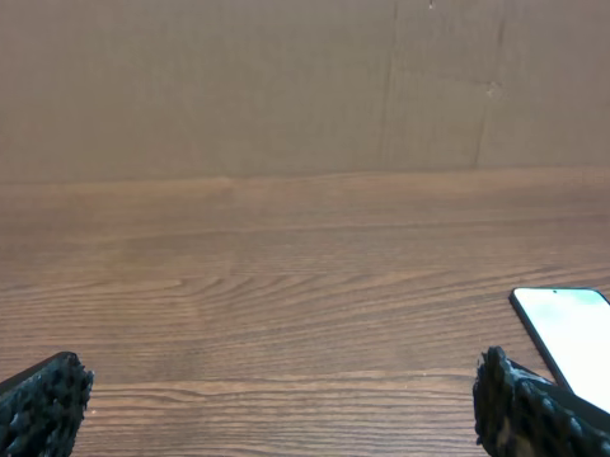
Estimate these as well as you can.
Report fingertip-to-phone seen at (604, 349) range.
A. 576 millimetres
B. 319 millimetres
C. 1038 millimetres
B

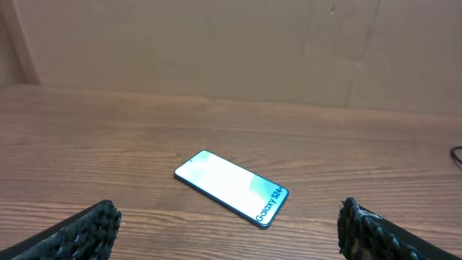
Report fingertip-to-phone range.
A. 452 millimetres
B. 235 millimetres
B

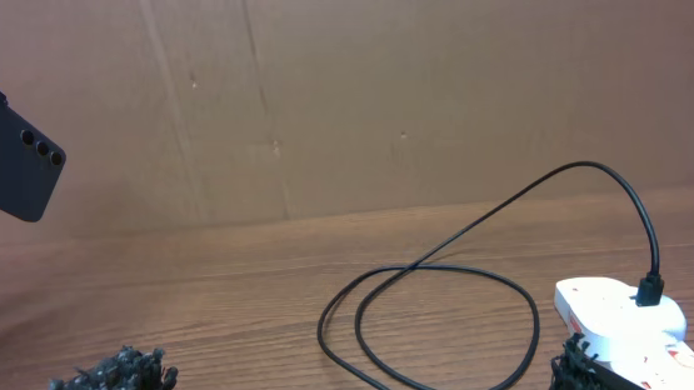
Report fingertip-to-socket seen at (638, 328) range.
A. 270 millimetres
B. 191 millimetres
A

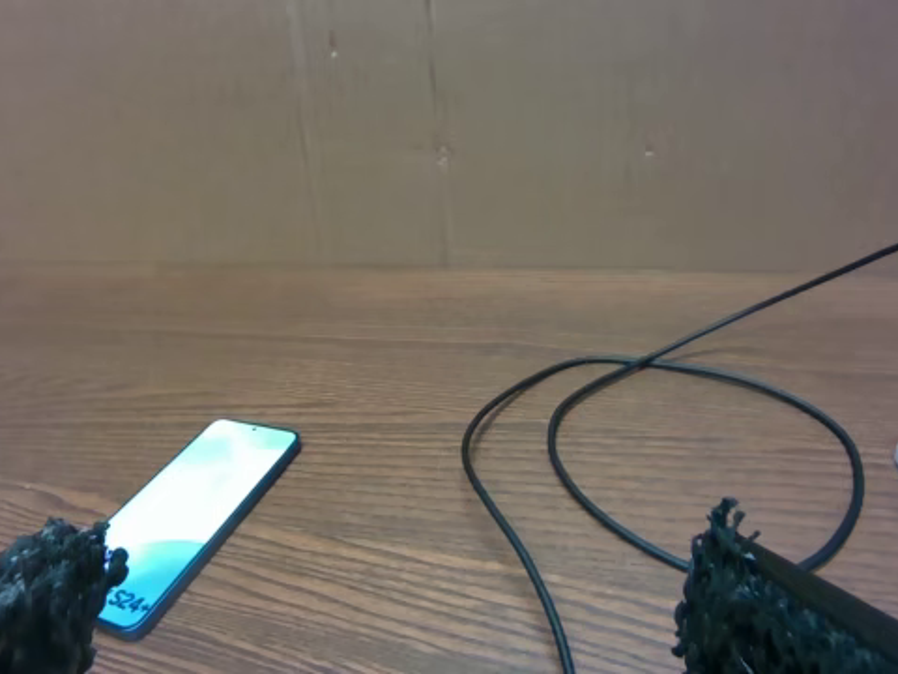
Report fingertip-to-charger range.
A. 412 millimetres
B. 845 millimetres
A

